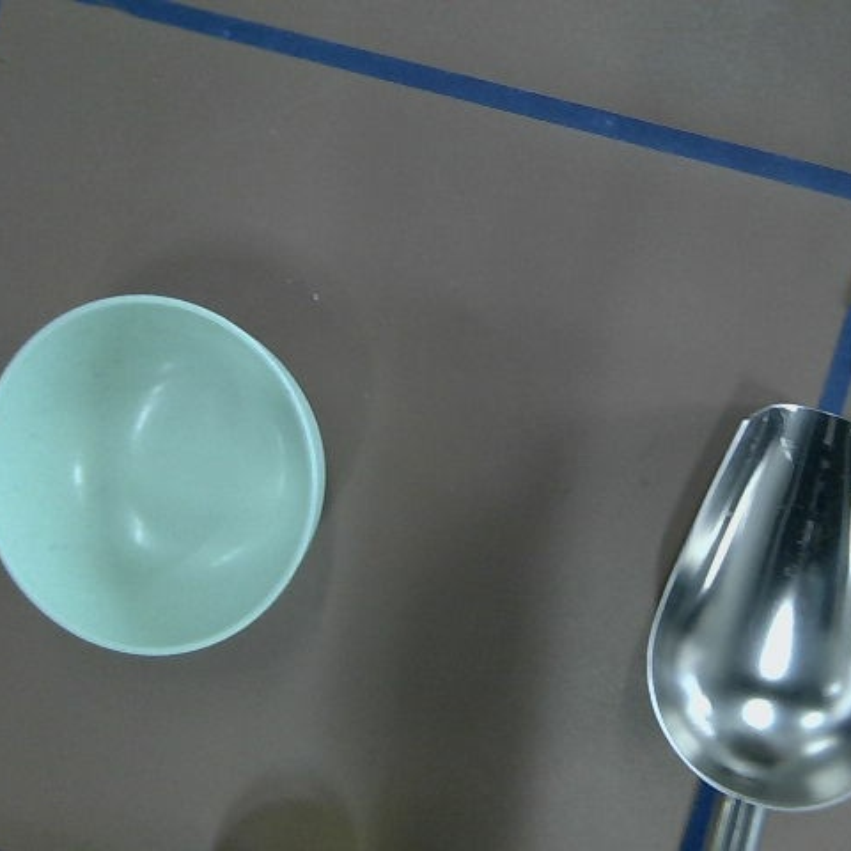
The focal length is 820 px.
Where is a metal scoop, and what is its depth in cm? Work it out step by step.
Position in the image: (782, 630)
Opposite edges: (772, 807), (794, 407)
Apparent span = sqrt((794 - 772)^2 + (807 - 407)^2) = 401 px
Physical span ≈ 15.6 cm
Distance = focal length * physical span / apparent span = 820 * 15.6 / 401 = 31.9 cm
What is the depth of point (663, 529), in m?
0.343
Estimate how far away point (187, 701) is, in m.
0.367
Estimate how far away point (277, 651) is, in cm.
36.2
